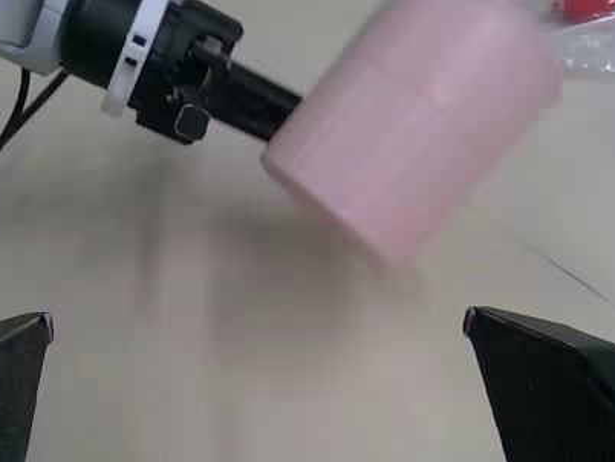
distance from camera to point (164, 94)?
1. 8.0 cm 2. 14.4 cm 3. 4.4 cm 4. 26.0 cm
4.
Estimate, in the real 3D scene, the distance from point (250, 338) to the mug at (412, 113).
1. 93.0 cm 2. 25.8 cm 3. 13.6 cm 4. 49.0 cm
3.
What distance is the mug at (412, 113) from the camera at?
1. 37.6 cm 2. 12.5 cm 3. 65.0 cm 4. 21.7 cm
4.
From the camera, how far is point (501, 377)?
1. 9.5 cm 2. 4.4 cm
1.
Find the distance between point (181, 126) and the camera.
1. 51.6 cm 2. 100.7 cm 3. 26.4 cm
3.
camera distance: point (383, 143) less than point (250, 338)?
1. Yes 2. No
1.
Distance between point (592, 268) and point (181, 126) please
1. 82.8 cm 2. 154.0 cm 3. 44.5 cm 4. 23.9 cm
4.
